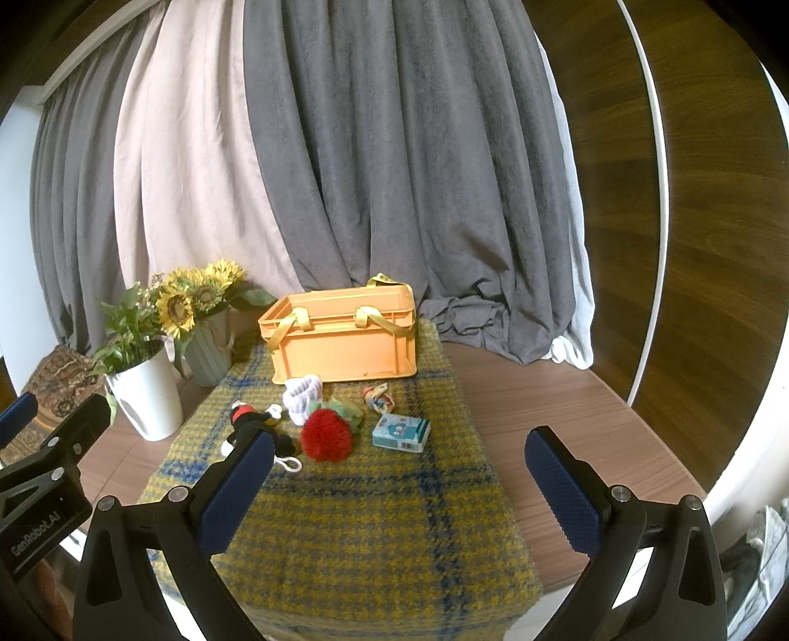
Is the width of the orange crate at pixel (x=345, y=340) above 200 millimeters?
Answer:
Yes
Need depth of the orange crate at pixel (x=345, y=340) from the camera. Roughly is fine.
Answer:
Around 0.55 meters
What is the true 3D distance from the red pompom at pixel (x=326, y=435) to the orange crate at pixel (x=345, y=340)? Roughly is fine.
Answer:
Around 0.21 meters
